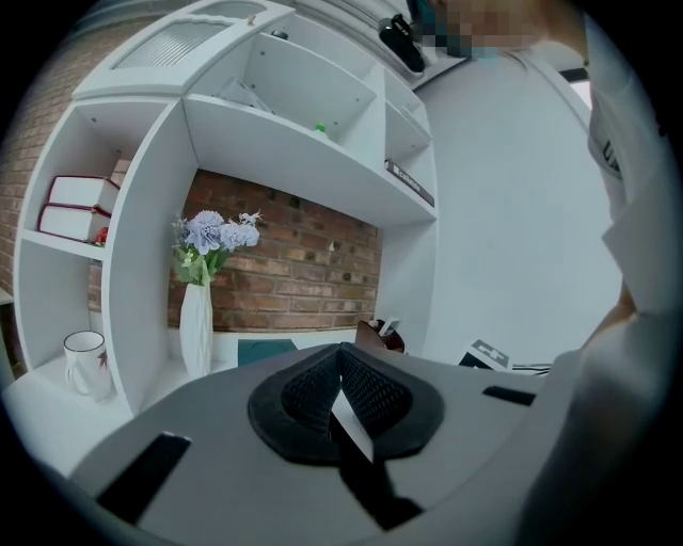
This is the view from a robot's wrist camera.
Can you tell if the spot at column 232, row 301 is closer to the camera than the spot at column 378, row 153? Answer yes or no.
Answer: No
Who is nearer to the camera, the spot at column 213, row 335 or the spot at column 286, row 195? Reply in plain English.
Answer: That's the spot at column 213, row 335.
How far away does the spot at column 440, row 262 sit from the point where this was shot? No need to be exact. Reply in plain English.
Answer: Roughly 47 cm.
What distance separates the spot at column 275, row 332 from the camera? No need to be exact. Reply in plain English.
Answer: That's 50 cm.
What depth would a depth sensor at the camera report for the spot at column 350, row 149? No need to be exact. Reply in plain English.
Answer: 43 cm.
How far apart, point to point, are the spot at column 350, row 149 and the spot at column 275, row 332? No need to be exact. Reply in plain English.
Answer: Just about 64 cm.
